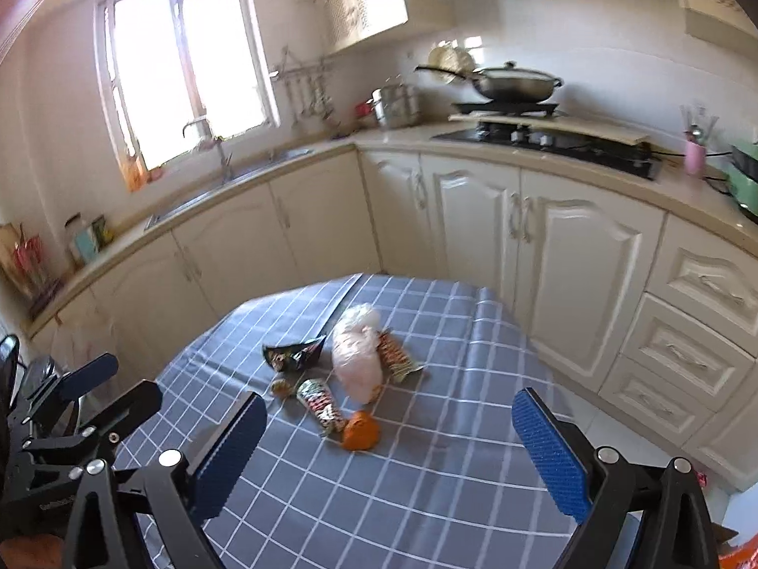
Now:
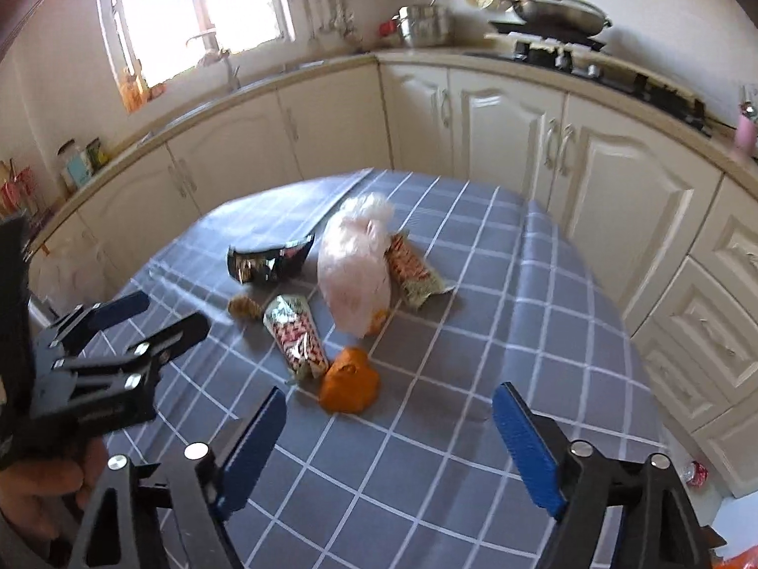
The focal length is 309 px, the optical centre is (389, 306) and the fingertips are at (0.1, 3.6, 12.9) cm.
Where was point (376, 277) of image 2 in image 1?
[372, 365]
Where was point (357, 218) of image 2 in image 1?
[356, 325]
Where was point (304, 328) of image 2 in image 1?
[328, 400]
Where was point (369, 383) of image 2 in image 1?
[373, 430]
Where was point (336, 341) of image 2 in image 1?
[349, 407]
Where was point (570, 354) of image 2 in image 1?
[503, 401]
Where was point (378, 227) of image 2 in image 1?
[371, 331]
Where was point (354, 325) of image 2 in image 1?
[360, 396]
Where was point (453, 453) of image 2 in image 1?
[428, 468]
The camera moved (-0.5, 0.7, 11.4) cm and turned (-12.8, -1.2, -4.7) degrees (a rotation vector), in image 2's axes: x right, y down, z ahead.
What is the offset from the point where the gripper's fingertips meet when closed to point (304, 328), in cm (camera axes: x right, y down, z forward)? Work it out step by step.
In image 1: (328, 400)
Lens distortion: too large to triangulate
Depth ≈ 20.2 cm
Right of the camera ≈ -5.7 cm
Down from the camera ≈ 1.5 cm
From the fingertips = (right, down, depth) - fingertips = (-5.7, 1.5, 20.2) - (0.1, 3.6, 12.9) = (-5.8, -2.1, 7.3) cm
Would the fingertips close on that exact spot? no
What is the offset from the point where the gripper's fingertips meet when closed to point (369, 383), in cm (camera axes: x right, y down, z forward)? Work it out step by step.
In image 1: (373, 430)
Lens distortion: too large to triangulate
Depth ≈ 17.2 cm
Right of the camera = (x - centre x) × depth / focal length = (369 - 389) × 17.2 / 309 = -1.1 cm
Down from the camera = (y - centre y) × depth / focal length = (383 - 306) × 17.2 / 309 = 4.3 cm
From the fingertips = (right, down, depth) - fingertips = (-1.1, 4.3, 17.2) - (0.1, 3.6, 12.9) = (-1.2, 0.7, 4.3) cm
Would the fingertips close on that exact spot? no
